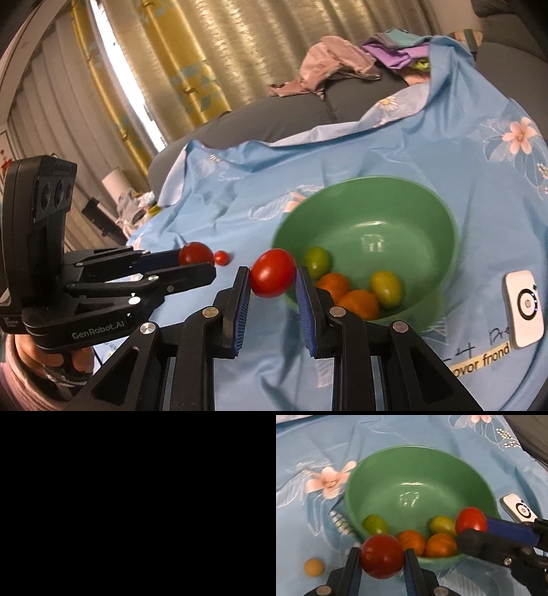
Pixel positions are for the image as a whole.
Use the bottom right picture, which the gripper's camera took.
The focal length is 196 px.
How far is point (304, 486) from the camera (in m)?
0.32
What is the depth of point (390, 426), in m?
0.52
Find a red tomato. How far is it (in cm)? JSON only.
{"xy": [380, 555], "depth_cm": 10.5}
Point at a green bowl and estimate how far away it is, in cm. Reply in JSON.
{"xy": [384, 475], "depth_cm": 32.4}
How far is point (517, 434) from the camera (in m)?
0.55
